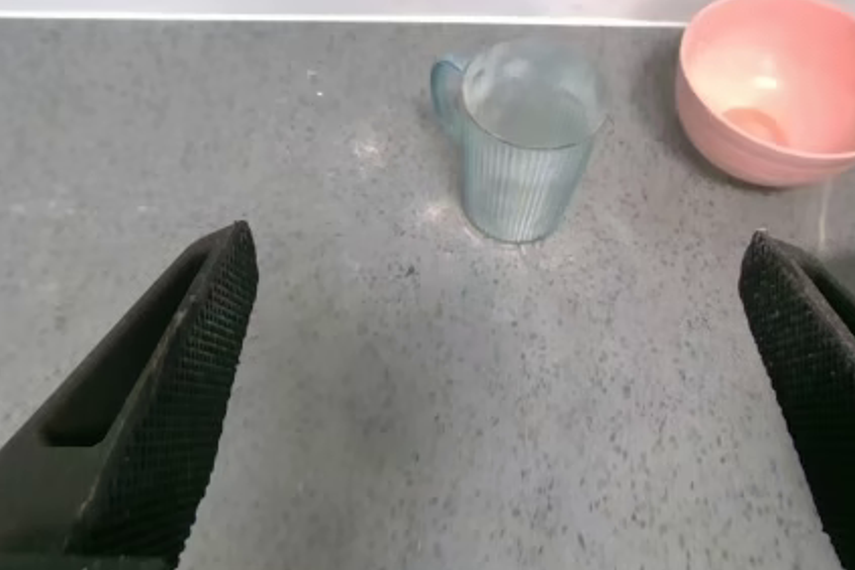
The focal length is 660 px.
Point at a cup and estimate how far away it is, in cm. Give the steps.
Position in the image: (518, 96)
Endpoints: (506, 44), (551, 230)
Span in the image = √((551 - 506)² + (230 - 44)²) = 191 px
True span ≈ 11.6 cm
Distance from the camera = focal length × true span / span in the image = 660 × 11.6 / 191 = 40.1 cm
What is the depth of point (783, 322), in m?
0.106
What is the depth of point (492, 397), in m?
0.387
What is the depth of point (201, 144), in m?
0.475
